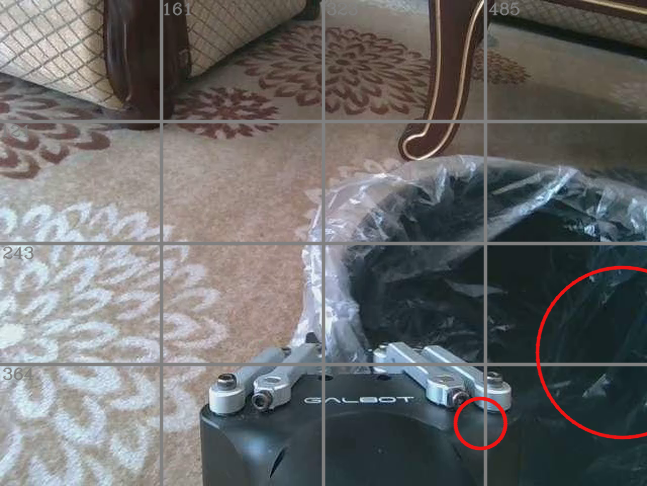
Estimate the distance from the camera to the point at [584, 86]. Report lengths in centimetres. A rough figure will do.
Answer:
Roughly 119 centimeters
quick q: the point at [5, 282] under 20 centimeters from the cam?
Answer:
No
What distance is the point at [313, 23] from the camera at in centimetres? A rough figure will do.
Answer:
Roughly 126 centimeters
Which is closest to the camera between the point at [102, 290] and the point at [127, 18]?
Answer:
The point at [102, 290]
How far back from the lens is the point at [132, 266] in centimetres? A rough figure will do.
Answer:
Roughly 51 centimeters
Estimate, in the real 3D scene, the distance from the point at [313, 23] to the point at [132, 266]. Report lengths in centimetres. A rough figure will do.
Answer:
Roughly 107 centimeters
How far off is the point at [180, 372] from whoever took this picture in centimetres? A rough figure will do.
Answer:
Roughly 42 centimeters
